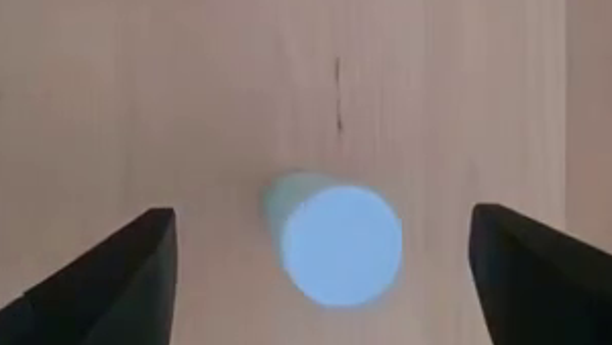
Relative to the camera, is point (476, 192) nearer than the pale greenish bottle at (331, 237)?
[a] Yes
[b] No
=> [b] No
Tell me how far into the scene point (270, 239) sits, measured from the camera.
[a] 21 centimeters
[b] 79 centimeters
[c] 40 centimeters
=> [a] 21 centimeters
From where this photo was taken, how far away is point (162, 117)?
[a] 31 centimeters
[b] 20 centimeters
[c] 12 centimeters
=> [b] 20 centimeters
